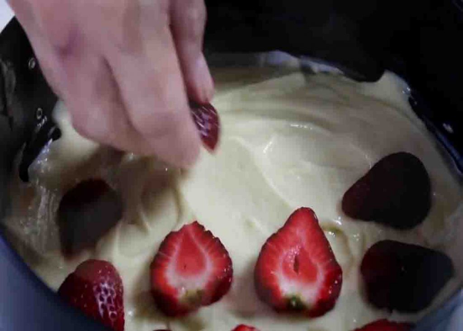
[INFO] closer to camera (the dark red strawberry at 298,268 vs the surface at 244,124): The dark red strawberry at 298,268
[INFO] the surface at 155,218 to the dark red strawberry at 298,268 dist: 70 millimeters
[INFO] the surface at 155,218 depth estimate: 434 millimeters
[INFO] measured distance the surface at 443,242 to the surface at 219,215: 91 millimeters
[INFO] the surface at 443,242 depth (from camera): 414 millimeters
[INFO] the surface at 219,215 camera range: 442 millimeters
